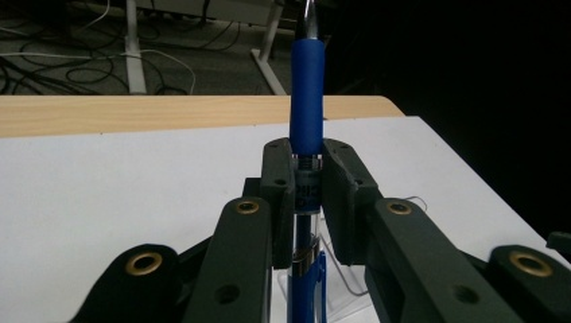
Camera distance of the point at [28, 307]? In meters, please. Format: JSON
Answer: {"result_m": 0.22}
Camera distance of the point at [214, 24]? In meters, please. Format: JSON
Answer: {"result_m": 2.04}
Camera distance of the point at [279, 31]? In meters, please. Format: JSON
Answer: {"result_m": 2.25}
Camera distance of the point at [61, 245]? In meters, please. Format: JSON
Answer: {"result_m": 0.25}
